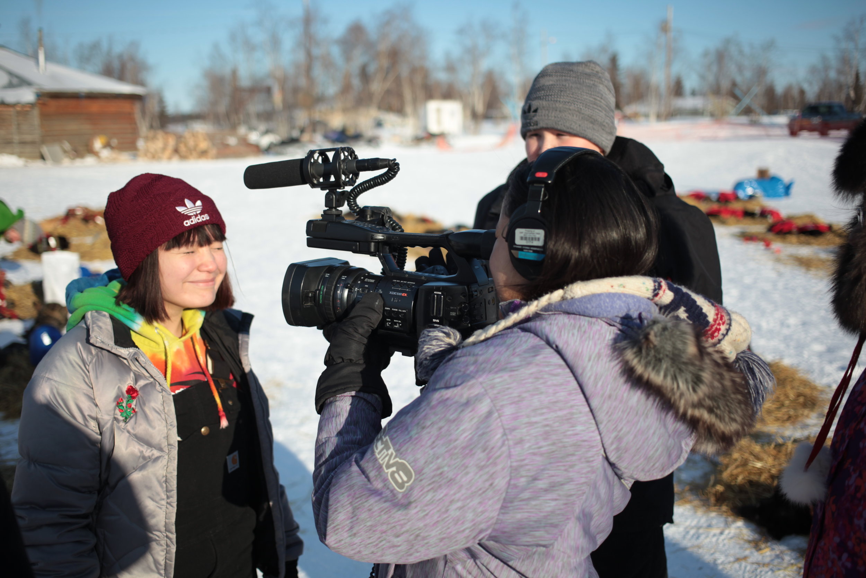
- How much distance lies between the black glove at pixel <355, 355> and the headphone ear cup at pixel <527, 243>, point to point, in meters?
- 0.278 meters
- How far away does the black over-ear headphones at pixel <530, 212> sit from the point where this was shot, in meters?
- 0.735 meters
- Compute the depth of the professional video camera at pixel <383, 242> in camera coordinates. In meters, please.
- 1.067 meters
